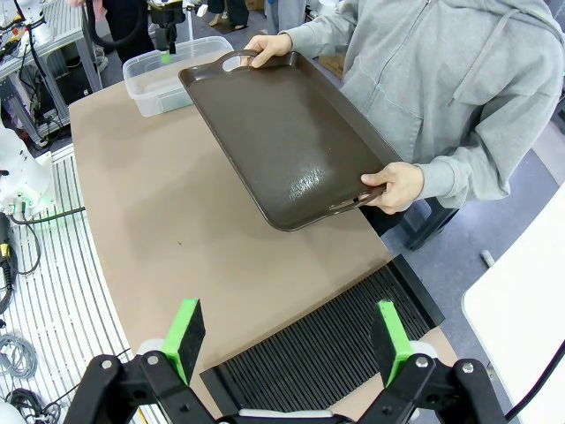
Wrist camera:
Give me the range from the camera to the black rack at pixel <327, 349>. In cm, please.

58.3 centimetres.

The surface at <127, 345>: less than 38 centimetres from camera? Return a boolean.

False

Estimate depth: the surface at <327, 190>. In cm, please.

53.0 centimetres.

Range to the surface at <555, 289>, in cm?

68.2 centimetres.

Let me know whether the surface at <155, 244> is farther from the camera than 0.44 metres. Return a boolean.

True

